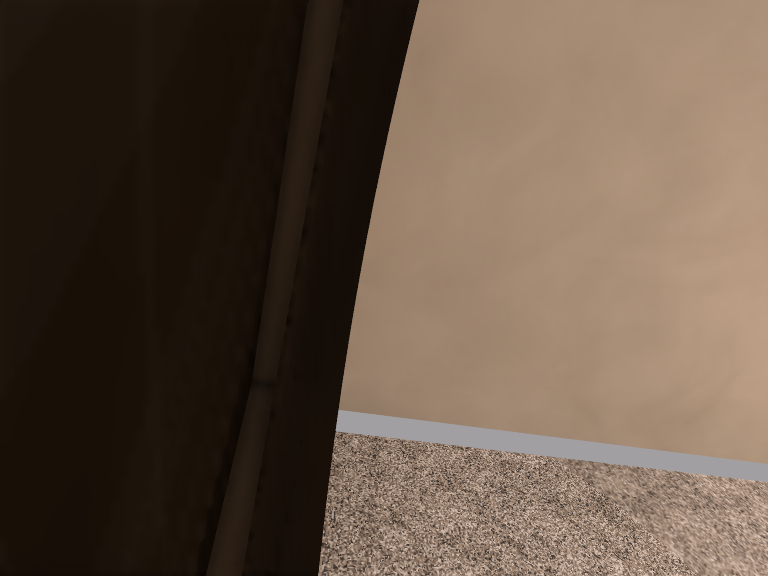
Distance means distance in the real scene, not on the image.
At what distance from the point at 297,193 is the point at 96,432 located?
1184 mm

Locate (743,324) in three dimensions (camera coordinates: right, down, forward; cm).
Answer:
(120.3, 12.2, 162.0)

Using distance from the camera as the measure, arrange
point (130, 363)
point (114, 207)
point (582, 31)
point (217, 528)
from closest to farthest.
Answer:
point (114, 207)
point (130, 363)
point (582, 31)
point (217, 528)

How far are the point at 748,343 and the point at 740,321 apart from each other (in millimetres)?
115

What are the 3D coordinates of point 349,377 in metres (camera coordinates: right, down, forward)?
(-0.114, 0.297, 1.605)

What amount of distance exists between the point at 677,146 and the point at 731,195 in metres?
0.250

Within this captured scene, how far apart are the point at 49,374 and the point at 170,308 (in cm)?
16.2

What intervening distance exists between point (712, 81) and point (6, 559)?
60.73 inches

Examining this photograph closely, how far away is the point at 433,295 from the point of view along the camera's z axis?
1469 millimetres

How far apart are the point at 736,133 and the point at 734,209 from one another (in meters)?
0.229

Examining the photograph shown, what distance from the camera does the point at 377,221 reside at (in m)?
1.334

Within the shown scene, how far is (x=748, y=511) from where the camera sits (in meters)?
1.735

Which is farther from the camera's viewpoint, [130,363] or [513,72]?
[513,72]

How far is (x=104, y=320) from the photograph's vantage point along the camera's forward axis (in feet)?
0.701

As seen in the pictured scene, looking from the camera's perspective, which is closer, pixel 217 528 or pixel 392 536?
pixel 217 528

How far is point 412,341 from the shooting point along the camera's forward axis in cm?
155.0

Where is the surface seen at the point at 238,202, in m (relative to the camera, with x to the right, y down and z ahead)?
(-0.171, -0.101, 0.569)

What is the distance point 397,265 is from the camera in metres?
1.408

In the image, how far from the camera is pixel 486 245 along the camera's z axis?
139.7cm

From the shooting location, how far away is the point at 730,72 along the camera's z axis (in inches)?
47.49

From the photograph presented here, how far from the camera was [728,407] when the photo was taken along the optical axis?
1818mm

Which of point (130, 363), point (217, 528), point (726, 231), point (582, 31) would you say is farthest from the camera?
point (726, 231)

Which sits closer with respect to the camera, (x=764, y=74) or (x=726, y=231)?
(x=764, y=74)
